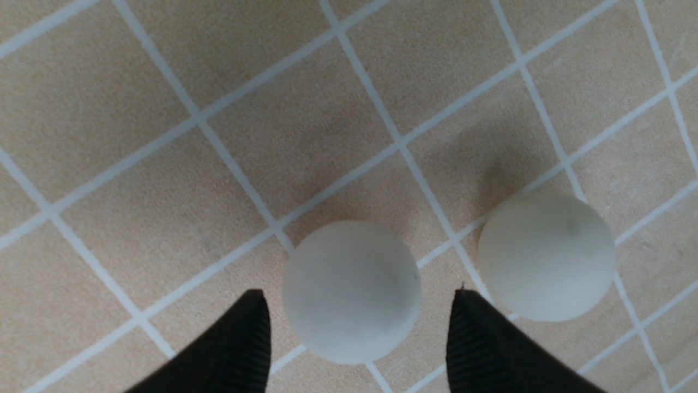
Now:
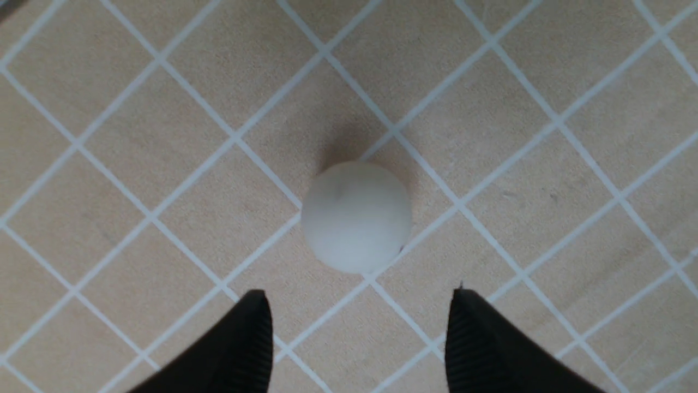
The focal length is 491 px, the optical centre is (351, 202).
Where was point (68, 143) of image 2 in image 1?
[187, 114]
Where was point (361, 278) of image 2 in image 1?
hidden
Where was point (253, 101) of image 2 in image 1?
[432, 104]
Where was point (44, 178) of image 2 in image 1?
[136, 156]
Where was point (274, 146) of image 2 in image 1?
[441, 161]
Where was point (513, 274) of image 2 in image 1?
[632, 326]
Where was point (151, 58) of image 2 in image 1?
[328, 26]
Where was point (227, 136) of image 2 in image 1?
[391, 141]
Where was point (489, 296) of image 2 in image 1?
[608, 347]
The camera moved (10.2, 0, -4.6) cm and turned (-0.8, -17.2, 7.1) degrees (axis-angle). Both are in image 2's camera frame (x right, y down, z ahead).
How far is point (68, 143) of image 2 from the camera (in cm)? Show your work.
In image 1: (187, 114)
Lens distortion: small
With the camera's turn undone = (187, 114) rotated by (0.8, 17.2, -7.1) degrees = (330, 123)
Shift in x = 330 - 68 = 262 px
Pixels from centre = 330 - 351 = -21 px
Depth = (focal length × move right - pixels from centre × move ahead) / shift = (491 × 10.2 - (-21) × (-4.6)) / 262 = (5008.2 - 96.6) / 262 = 4911.6 / 262 = 18.7 cm
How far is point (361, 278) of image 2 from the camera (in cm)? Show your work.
In image 1: hidden, so can't triangulate
Estimated depth ≈ 19.9 cm
